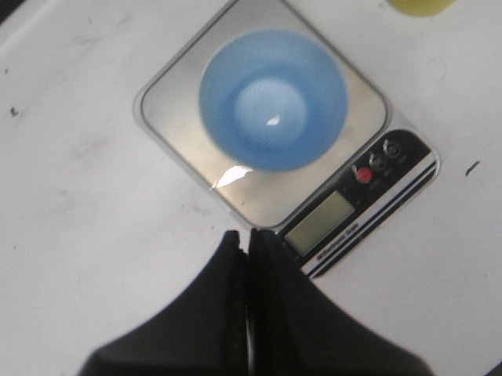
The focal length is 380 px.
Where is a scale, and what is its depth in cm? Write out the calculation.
Location: (321, 204)
Edge pixels: (192, 39), (377, 224)
Apparent size = √((377 - 192)² + (224 - 39)²) = 262 px
Real size ≈ 19.4 cm
Distance from the camera = focal length · real size / apparent size = 380 · 19.4 / 262 = 28.1 cm
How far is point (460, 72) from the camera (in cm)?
30.5
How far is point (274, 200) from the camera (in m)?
0.28
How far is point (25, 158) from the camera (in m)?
0.33
